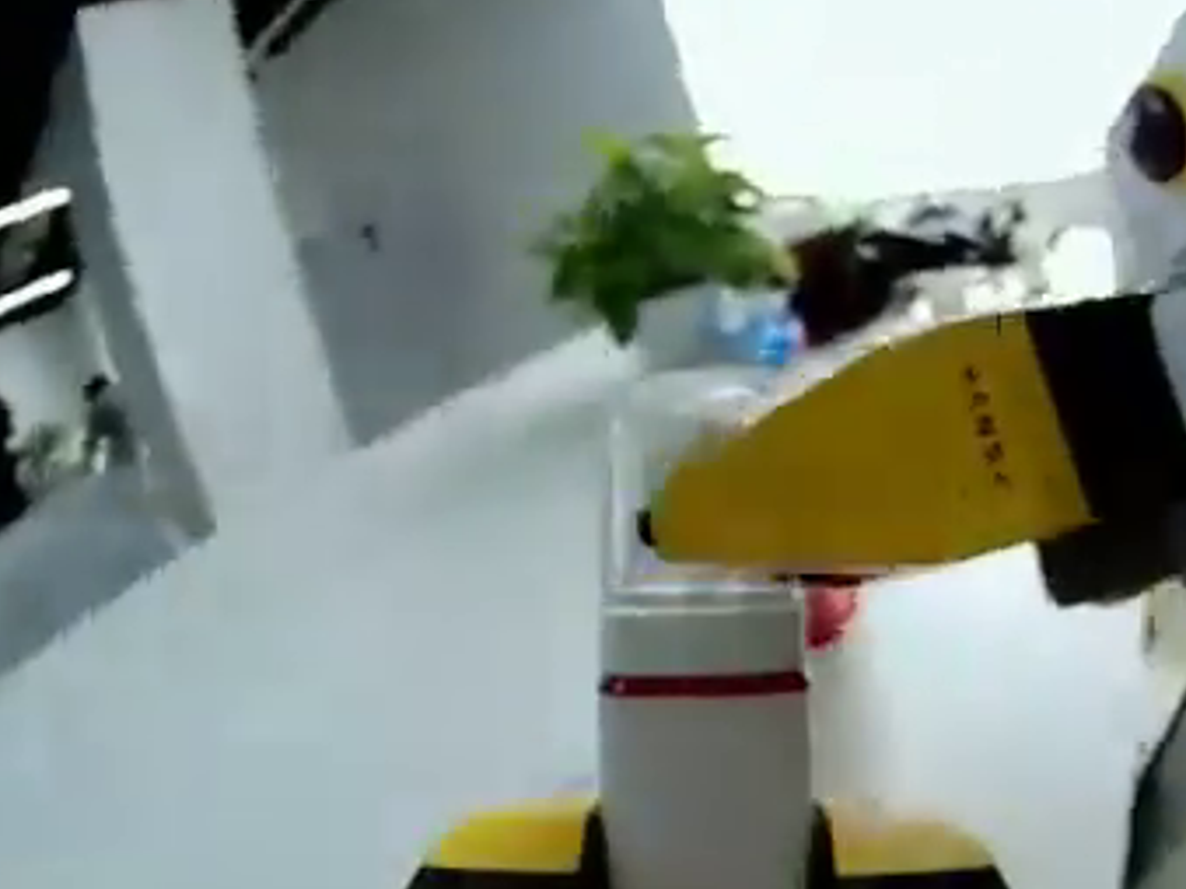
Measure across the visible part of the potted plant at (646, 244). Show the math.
Physical span ≈ 28.5 cm
Opposite edges: (575, 302), (735, 172)
Apparent span = √((735 - 575)² + (302 - 172)²) = 206 px
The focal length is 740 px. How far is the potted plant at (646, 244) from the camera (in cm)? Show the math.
Distance from the camera = focal length · physical span / apparent span = 740 · 28.5 / 206 = 102.4 cm
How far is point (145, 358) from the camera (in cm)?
212.2
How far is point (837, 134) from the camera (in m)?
2.042
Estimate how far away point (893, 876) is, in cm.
8.1
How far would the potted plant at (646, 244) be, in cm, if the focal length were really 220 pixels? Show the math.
Distance from the camera = focal length · physical span / apparent span = 220 · 28.5 / 206 = 30.4 cm
